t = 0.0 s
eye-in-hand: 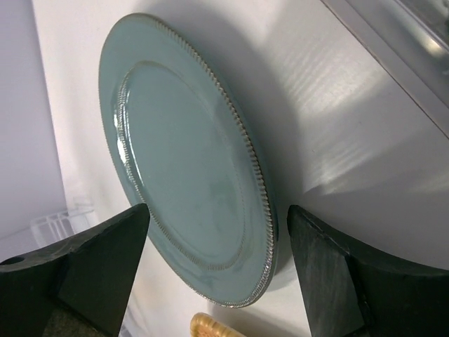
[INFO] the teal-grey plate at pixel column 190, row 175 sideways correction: left: 1.0 in
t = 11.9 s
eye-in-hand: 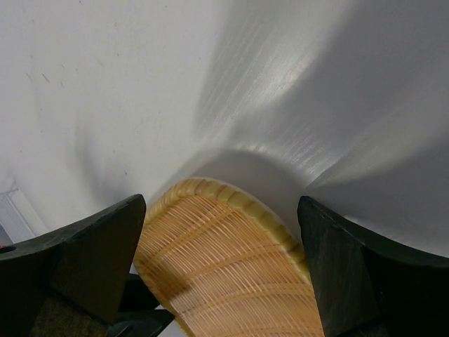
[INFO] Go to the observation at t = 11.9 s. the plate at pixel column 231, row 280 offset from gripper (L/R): right: 0.3 in
